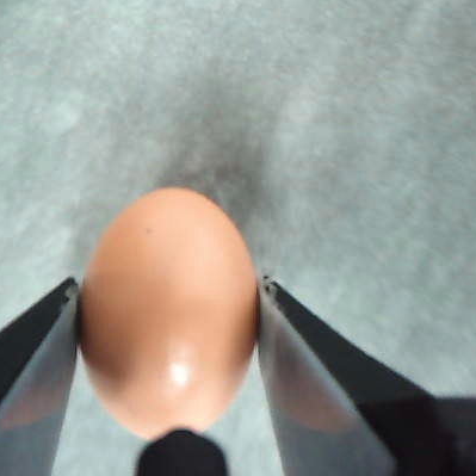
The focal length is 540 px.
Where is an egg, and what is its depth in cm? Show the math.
Pixel: (170, 291)
Opposite edges: (80, 313), (257, 313)
Span in the image = 257 - 80 = 177 px
Physical span ≈ 3.9 cm
Depth = focal length · physical span / span in the image = 540 · 3.9 / 177 = 11.9 cm
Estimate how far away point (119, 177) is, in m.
0.157
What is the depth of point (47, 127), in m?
0.159
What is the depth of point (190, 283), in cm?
11.2
